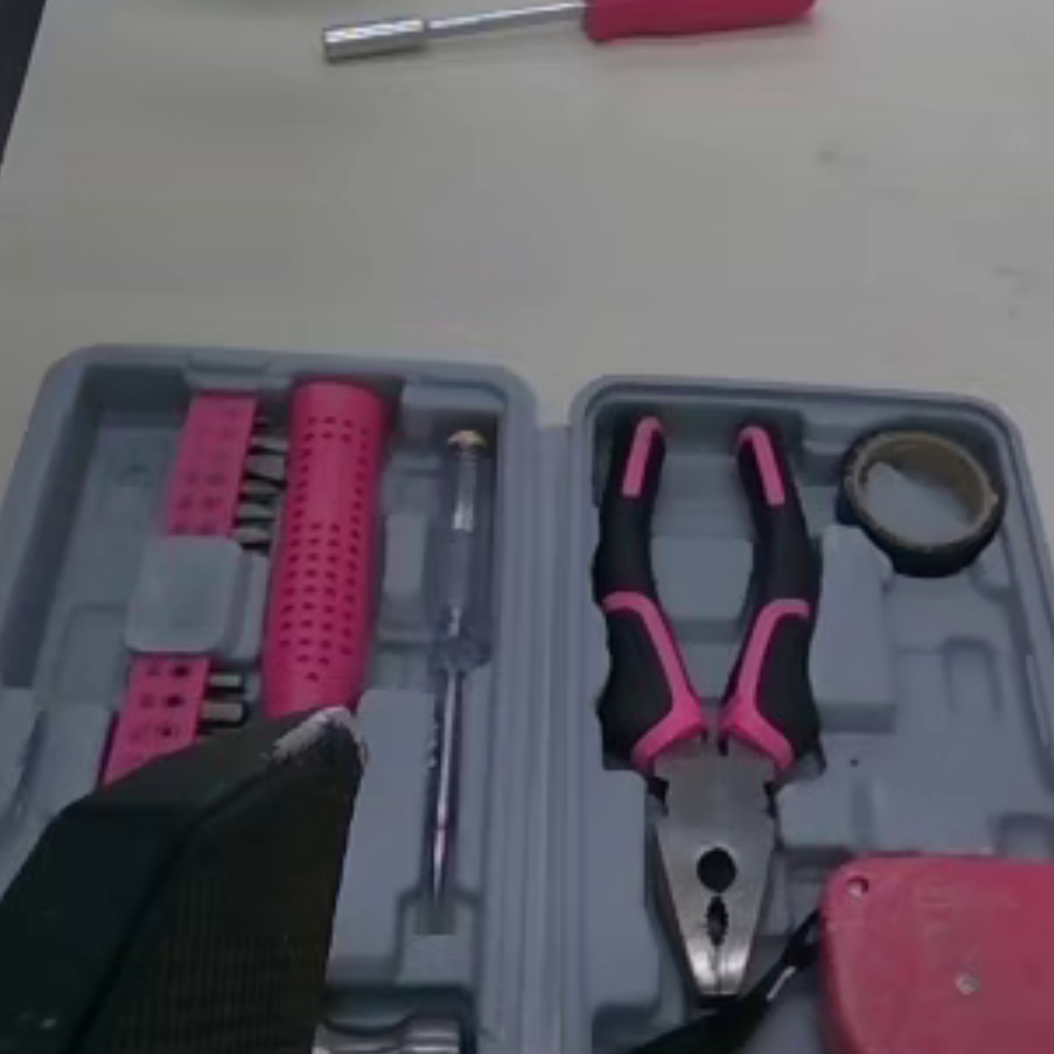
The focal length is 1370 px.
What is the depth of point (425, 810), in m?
0.285
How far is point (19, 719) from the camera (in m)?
0.284
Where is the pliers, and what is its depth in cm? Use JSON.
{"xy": [716, 775], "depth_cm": 29.6}
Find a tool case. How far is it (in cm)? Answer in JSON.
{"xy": [982, 733], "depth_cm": 31.7}
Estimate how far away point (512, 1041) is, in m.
0.258
